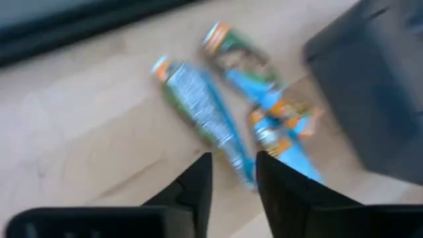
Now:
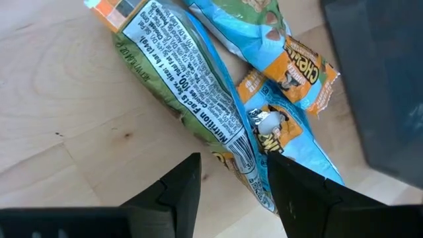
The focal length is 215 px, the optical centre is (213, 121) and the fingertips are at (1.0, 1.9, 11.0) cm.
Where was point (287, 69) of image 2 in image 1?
[283, 109]
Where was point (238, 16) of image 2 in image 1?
[250, 78]
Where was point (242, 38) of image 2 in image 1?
[253, 90]
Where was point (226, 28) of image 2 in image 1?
[242, 85]
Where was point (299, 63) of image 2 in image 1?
[290, 106]
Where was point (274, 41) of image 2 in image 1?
[274, 92]
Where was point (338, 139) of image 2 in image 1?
[335, 150]
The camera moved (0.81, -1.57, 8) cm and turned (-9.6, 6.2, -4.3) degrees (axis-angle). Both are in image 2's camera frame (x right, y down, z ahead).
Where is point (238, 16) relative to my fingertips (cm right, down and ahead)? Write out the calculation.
Match in image 1: (250, 78)
Lens distortion: small
With the camera's turn undone = (250, 78) rotated by (9.6, -6.2, 4.3) degrees = (232, 42)
Disparity in y = 42 - 16 = 26 px
Pixels from centre = 42 - 121 = -79 px
Depth = (focal length * move down - pixels from centre * move ahead) / disparity = (215 * (-1.57) - (-79) * 8) / 26 = (-337.55 - (-632)) / 26 = 294.45 / 26 = 11.3 cm
Right of the camera = (x - centre x) * depth / focal length = (238 - 213) * 11.3 / 215 = 1.3 cm
Down from the camera = (y - centre y) * depth / focal length = (16 - 121) * 11.3 / 215 = -5.5 cm
From the fingertips = (right, down, depth) - fingertips = (1.3, -5.5, 11.3) - (1.0, 1.9, 11.0) = (0.3, -7.4, 0.3) cm
Would the fingertips close on that exact spot? no
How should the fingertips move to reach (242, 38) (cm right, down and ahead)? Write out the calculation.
Match in image 1: (253, 90)
Lens distortion: small
With the camera's turn undone = (253, 90) rotated by (9.6, -6.2, 4.3) degrees = (234, 55)
Disparity in y = 55 - 38 = 17 px
Pixels from centre = 55 - 121 = -66 px
Depth = (focal length * move down - pixels from centre * move ahead) / disparity = (215 * (-1.57) - (-66) * 8) / 17 = (-337.55 - (-528)) / 17 = 190.45 / 17 = 11.2 cm
Right of the camera = (x - centre x) * depth / focal length = (242 - 213) * 11.2 / 215 = 1.5 cm
Down from the camera = (y - centre y) * depth / focal length = (38 - 121) * 11.2 / 215 = -4.3 cm
From the fingertips = (right, down, depth) - fingertips = (1.5, -4.3, 11.2) - (1.0, 1.9, 11.0) = (0.5, -6.2, 0.2) cm
Would the fingertips close on that exact spot? no
